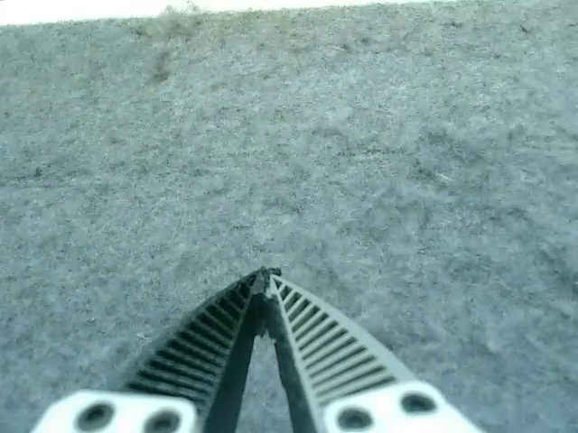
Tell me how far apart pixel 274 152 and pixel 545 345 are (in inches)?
6.40

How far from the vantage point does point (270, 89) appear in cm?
25.2

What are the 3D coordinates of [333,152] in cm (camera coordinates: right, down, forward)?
(2.5, -3.6, 23.0)

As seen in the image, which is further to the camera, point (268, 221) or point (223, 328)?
point (268, 221)

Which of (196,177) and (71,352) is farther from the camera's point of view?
(196,177)

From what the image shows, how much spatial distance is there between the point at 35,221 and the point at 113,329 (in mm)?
81

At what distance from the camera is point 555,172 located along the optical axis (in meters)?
0.21

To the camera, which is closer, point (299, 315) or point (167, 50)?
point (299, 315)

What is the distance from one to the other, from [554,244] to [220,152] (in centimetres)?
18.0

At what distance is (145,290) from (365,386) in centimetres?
14.9

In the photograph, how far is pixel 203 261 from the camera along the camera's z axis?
0.21 metres

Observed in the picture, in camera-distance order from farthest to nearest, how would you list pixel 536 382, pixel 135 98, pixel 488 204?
pixel 135 98
pixel 488 204
pixel 536 382

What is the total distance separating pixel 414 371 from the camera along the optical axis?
0.18 meters

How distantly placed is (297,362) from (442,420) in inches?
1.26

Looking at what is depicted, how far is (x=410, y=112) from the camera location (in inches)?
9.35

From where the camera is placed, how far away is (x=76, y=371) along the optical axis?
18.8 cm

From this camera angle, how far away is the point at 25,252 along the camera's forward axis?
0.22 meters

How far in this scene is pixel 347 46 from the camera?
26.4cm

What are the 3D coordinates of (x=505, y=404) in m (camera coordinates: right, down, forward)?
(0.091, 0.079, 0.171)

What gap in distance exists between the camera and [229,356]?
9.5 cm

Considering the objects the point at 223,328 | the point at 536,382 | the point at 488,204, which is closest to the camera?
the point at 223,328

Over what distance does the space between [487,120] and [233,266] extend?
0.536 ft

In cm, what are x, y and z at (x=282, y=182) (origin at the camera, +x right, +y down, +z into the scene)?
(-0.4, -1.8, 22.4)
